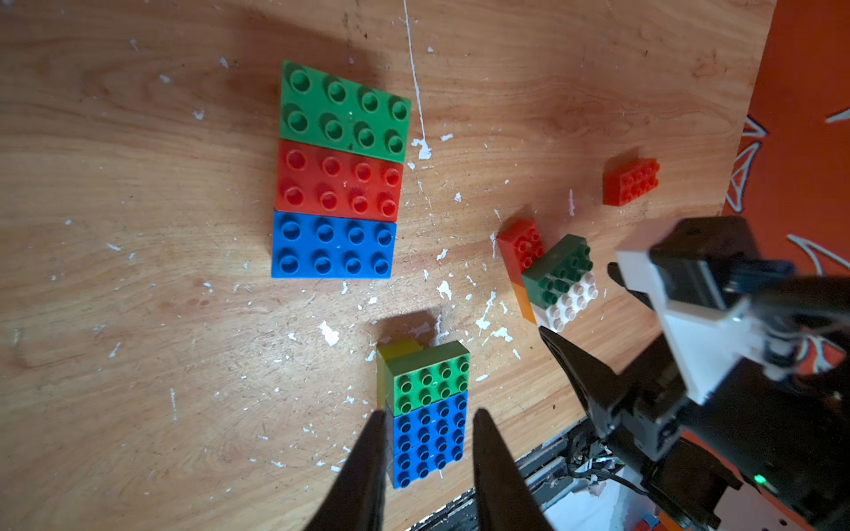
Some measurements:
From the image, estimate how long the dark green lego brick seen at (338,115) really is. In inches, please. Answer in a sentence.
Along its longest axis, the dark green lego brick seen at (338,115) measures 2.5 inches.

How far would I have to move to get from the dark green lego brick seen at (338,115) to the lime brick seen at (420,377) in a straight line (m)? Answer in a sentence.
A straight line from the dark green lego brick seen at (338,115) to the lime brick seen at (420,377) would be 0.163 meters long.

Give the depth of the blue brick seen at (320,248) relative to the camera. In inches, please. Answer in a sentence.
In this image, the depth of the blue brick seen at (320,248) is roughly 6.2 inches.

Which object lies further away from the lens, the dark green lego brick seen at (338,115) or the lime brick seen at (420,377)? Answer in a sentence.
Between the lime brick seen at (420,377) and the dark green lego brick seen at (338,115), the one that lies farther from the camera is the lime brick.

